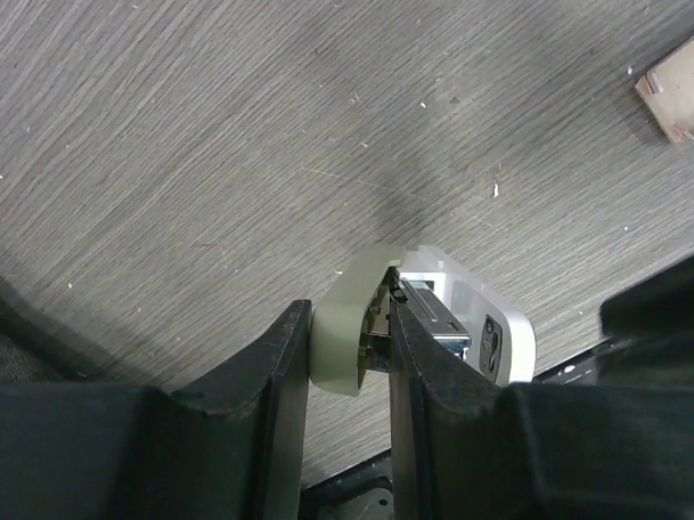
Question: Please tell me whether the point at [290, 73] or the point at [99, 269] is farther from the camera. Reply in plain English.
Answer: Between the point at [290, 73] and the point at [99, 269], the object deeper in the scene is the point at [99, 269].

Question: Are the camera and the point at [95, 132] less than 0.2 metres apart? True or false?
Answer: false

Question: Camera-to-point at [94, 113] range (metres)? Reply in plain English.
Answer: The estimated depth of the point at [94, 113] from the camera is 0.235 metres.

